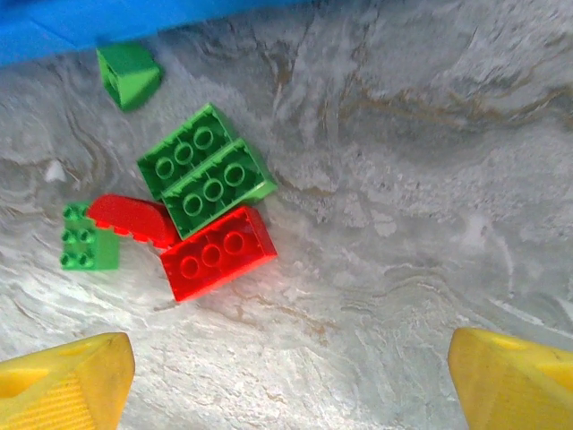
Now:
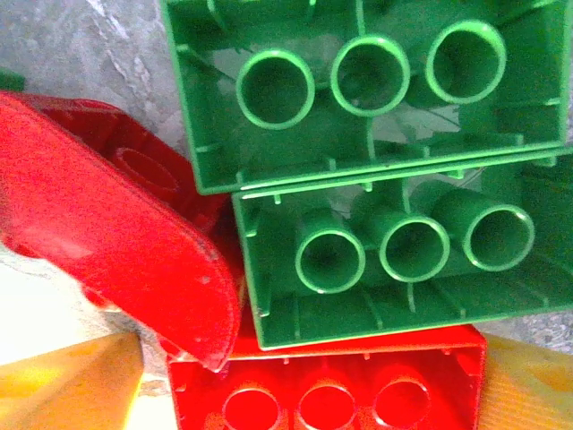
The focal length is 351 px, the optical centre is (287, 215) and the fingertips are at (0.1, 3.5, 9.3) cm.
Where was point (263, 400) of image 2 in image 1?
[191, 261]
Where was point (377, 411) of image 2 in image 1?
[227, 249]
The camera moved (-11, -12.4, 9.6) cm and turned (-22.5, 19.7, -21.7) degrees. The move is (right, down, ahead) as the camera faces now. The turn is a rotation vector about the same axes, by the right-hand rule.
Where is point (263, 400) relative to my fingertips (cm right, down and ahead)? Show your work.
Same point in image 1: (191, 261)
Lens distortion: small
With the camera's turn undone = (191, 261) rotated by (22.5, -19.7, 21.7) degrees = (49, 42)
Disparity in y = 42 − 400 = -358 px
Pixels from centre = 42 − 215 = -173 px
Depth = (focal length × move down − pixels from centre × move ahead) ÷ disparity = (351 × (-12.4) − (-173) × 9.6) ÷ (-358) = (-4352.4 − (-1660.8)) ÷ (-358) = -2691.6 ÷ (-358) = 7.5 cm
Right of the camera = (x − centre x) × depth ÷ focal length = (263 − 287) × 7.5 ÷ 351 = -0.5 cm
Down from the camera = (y − centre y) × depth ÷ focal length = (400 − 215) × 7.5 ÷ 351 = 4.0 cm
Offset = (right, down, depth) − fingertips = (-0.5, 4.0, 7.5) − (0.1, 3.5, 9.3) = (-0.6, 0.5, -1.8) cm
Between the fingers? yes
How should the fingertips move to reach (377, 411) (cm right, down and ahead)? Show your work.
Same point in image 1: (227, 249)
Lens distortion: small
With the camera's turn undone = (227, 249) rotated by (22.5, -19.7, 21.7) degrees = (102, 48)
Disparity in y = 48 − 411 = -363 px
Pixels from centre = 48 − 215 = -167 px
Depth = (focal length × move down − pixels from centre × move ahead) ÷ disparity = (351 × (-12.4) − (-167) × 9.6) ÷ (-363) = (-4352.4 − (-1603.2)) ÷ (-363) = -2749.2 ÷ (-363) = 7.6 cm
Right of the camera = (x − centre x) × depth ÷ focal length = (377 − 287) × 7.6 ÷ 351 = 1.9 cm
Down from the camera = (y − centre y) × depth ÷ focal length = (411 − 215) × 7.6 ÷ 351 = 4.2 cm
Offset = (right, down, depth) − fingertips = (1.9, 4.2, 7.6) − (0.1, 3.5, 9.3) = (1.8, 0.7, -1.7) cm
Between the fingers? yes
